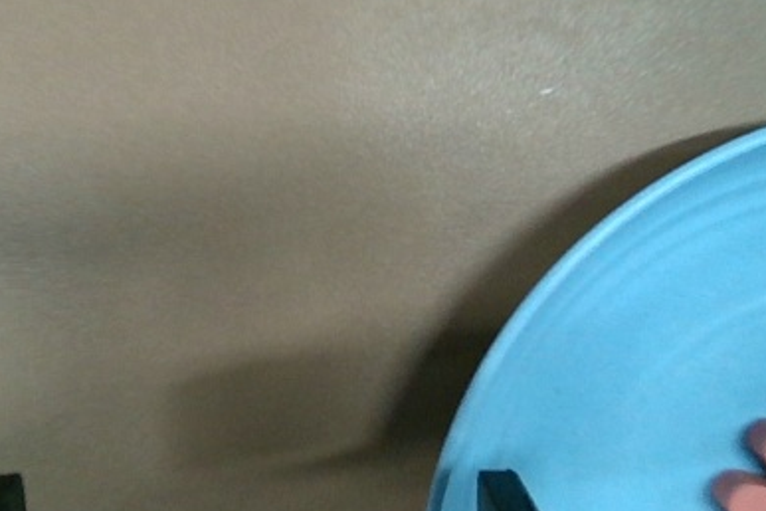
Input: Which way is the blue plate at (618, 393) from the gripper, left or right?
Output: Right
Input: What's the camera's distance to the blue plate at (618, 393)?
Output: 167 mm
